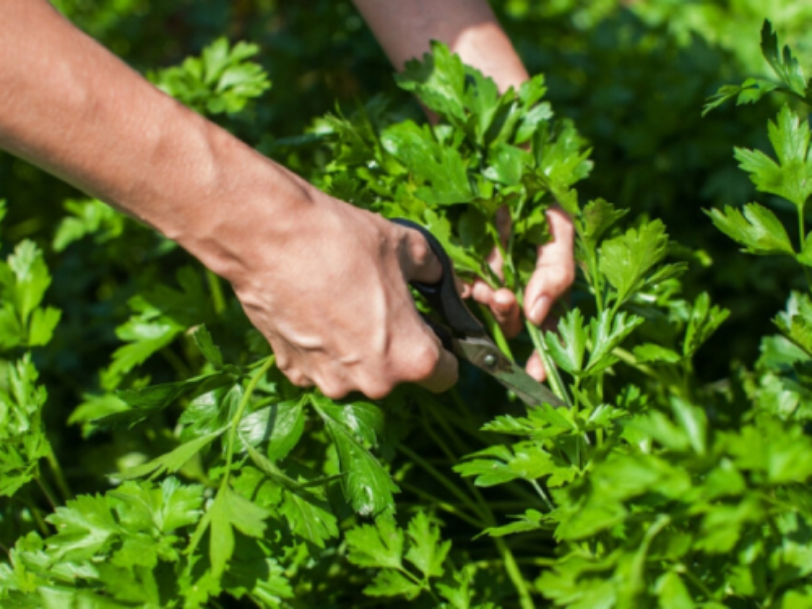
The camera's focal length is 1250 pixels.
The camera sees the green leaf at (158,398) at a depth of 60.1 cm.
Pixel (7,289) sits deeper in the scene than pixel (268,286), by 14.9 cm.
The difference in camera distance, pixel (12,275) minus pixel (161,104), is 17.7 cm.
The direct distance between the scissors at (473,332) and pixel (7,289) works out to 27.0 cm.
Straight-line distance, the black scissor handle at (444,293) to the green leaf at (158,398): 15.0 cm.
